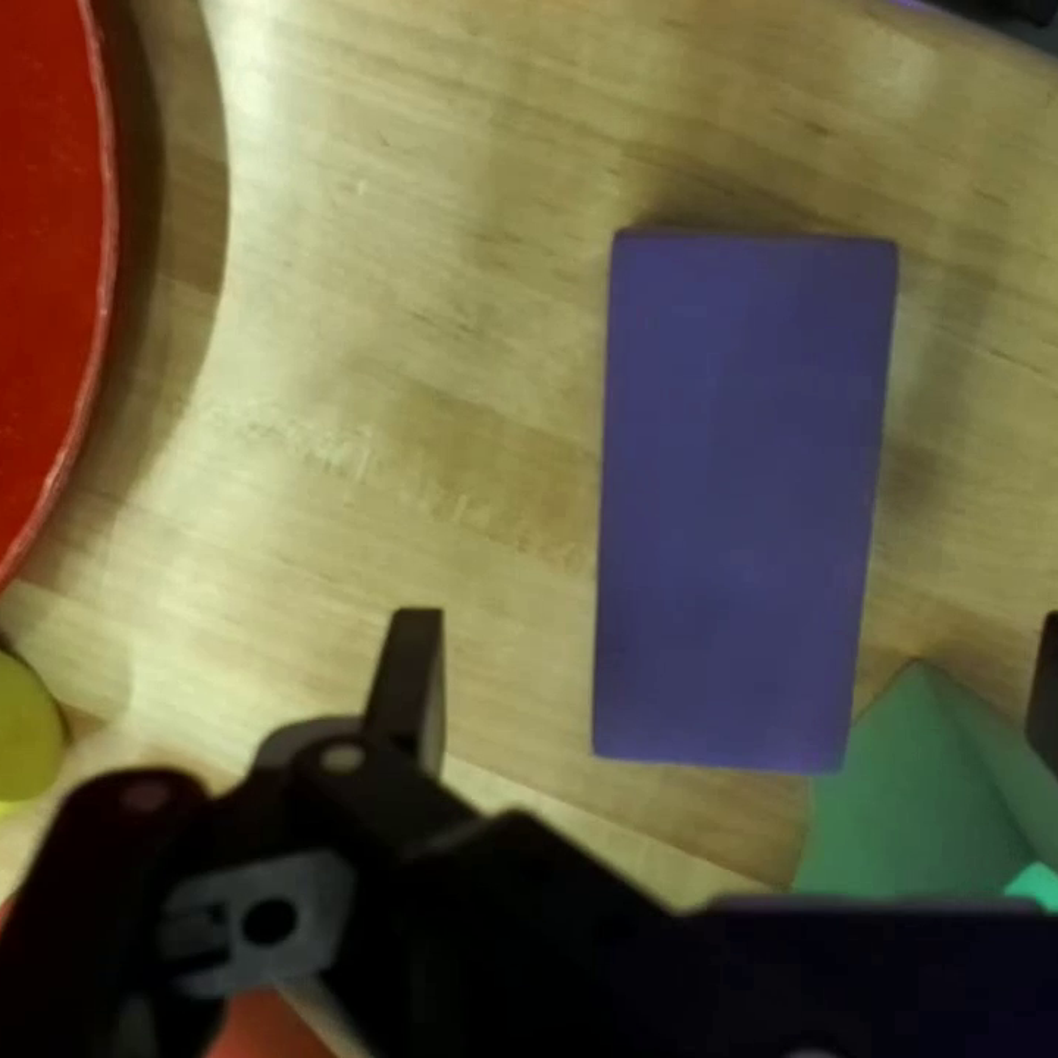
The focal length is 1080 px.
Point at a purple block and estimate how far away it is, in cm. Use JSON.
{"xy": [741, 501], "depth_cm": 14.5}
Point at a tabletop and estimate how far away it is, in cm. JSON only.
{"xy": [410, 338], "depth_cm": 22.1}
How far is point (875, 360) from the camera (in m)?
0.14
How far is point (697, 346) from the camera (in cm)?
14.0
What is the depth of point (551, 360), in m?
0.22
